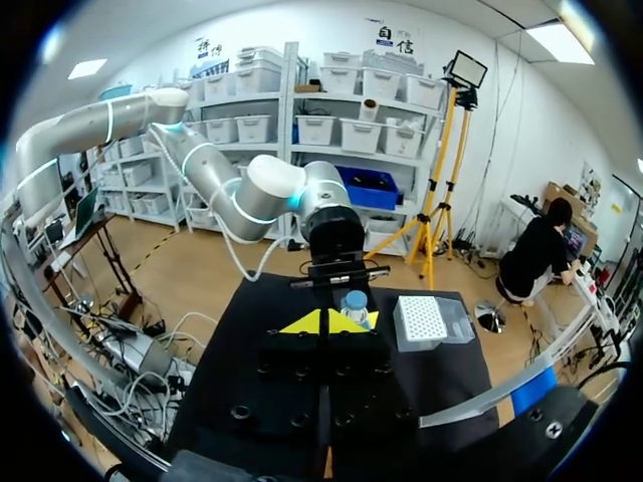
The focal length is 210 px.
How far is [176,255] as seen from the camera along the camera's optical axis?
1740 mm

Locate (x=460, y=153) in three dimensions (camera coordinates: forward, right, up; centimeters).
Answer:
(139.8, 111.4, 66.8)

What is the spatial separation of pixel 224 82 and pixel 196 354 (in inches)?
80.40

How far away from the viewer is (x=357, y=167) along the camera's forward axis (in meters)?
2.050

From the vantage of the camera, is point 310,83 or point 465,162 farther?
point 465,162

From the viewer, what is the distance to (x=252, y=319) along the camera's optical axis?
0.473 meters

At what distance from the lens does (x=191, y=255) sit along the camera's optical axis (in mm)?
1769

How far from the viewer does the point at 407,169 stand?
1976 mm

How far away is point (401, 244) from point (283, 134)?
1.443 m

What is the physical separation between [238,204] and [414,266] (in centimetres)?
183.2

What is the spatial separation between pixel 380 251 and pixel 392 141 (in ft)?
3.257

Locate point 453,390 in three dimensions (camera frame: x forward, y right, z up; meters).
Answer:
(0.309, 0.285, -0.347)

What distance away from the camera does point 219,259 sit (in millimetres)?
1774

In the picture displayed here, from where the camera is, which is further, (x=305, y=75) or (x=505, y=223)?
(x=505, y=223)

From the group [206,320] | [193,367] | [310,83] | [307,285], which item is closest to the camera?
[307,285]

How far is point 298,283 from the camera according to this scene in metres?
0.268

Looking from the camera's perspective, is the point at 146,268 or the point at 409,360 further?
the point at 146,268

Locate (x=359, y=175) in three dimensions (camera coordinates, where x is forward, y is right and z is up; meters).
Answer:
(1.965, 0.322, 0.565)

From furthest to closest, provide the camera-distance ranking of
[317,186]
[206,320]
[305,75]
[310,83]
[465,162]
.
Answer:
[465,162] > [305,75] > [310,83] > [206,320] > [317,186]

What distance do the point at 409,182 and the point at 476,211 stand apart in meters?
0.944

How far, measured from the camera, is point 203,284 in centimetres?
149.5

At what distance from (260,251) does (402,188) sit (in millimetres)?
1550

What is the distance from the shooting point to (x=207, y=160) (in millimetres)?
377
